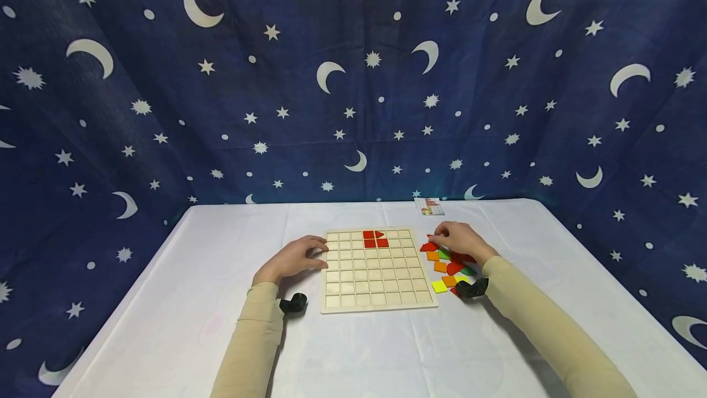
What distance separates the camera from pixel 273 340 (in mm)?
398

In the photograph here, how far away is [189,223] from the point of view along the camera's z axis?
663 millimetres

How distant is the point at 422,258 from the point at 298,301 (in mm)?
283

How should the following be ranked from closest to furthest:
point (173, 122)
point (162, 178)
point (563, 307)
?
1. point (563, 307)
2. point (173, 122)
3. point (162, 178)

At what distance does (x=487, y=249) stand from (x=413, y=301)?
0.178m

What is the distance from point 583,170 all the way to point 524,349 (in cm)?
49.8

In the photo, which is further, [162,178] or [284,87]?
[162,178]

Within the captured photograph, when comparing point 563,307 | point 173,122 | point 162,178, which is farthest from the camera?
point 162,178

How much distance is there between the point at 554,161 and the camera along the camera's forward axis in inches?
27.35

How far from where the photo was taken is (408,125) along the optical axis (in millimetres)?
640

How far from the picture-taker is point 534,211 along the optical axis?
72.0cm

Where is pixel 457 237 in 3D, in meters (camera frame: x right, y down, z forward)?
(0.219, 0.087, 0.534)

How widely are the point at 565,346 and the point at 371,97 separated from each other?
58.3 cm

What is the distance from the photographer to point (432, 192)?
29.98 inches

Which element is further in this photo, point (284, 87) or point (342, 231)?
point (342, 231)

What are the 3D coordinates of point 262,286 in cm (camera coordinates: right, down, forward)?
(-14.9, 16.4, 43.5)

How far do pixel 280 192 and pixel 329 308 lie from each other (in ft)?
1.213

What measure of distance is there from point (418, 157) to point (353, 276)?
1.268 feet

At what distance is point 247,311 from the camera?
412mm

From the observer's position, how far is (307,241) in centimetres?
54.2

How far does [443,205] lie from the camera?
0.731 meters

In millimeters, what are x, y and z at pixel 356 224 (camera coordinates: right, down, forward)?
(13, 72, 663)

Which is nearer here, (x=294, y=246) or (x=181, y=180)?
(x=294, y=246)
